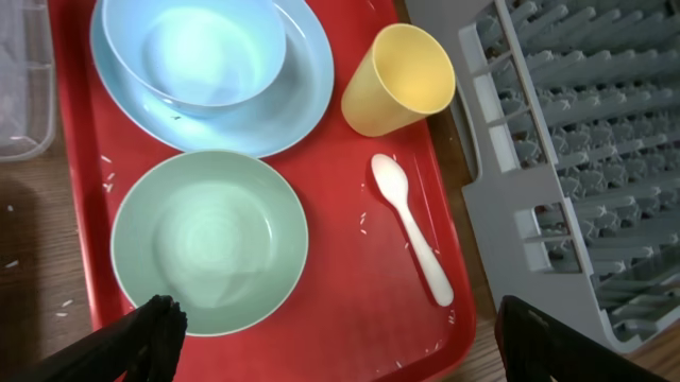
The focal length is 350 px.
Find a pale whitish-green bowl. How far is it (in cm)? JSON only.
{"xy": [210, 240], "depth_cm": 25.9}
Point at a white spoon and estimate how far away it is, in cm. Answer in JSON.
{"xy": [390, 175], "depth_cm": 32.9}
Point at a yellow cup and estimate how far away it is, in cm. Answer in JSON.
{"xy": [386, 106], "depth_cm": 26.7}
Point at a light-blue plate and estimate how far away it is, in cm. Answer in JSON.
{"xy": [266, 125], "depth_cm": 29.3}
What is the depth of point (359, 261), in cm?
30.6
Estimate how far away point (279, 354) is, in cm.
26.4
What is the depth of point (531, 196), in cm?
30.6
